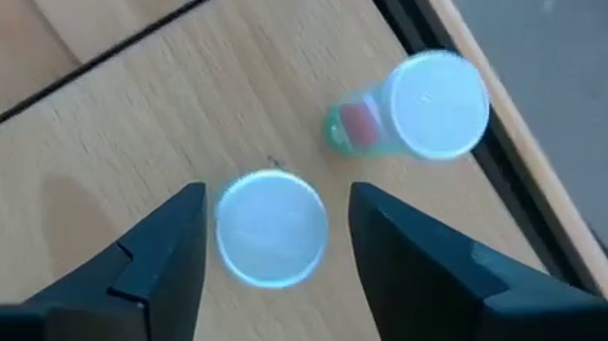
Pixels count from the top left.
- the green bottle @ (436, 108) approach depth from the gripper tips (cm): 1.5
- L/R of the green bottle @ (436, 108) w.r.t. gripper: right
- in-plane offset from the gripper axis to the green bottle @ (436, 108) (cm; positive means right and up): (3.6, 2.1)
